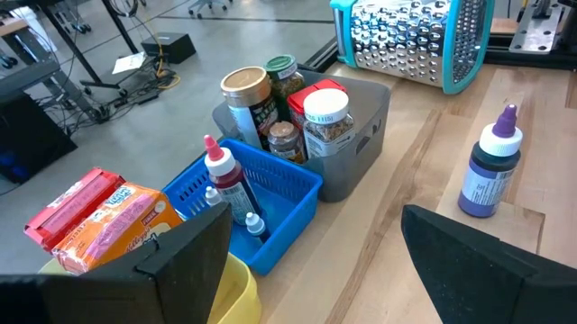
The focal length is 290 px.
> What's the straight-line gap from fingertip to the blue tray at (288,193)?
23.8 cm
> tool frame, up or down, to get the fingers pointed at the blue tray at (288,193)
down
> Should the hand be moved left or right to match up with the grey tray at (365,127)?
right
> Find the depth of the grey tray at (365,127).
31.3 cm
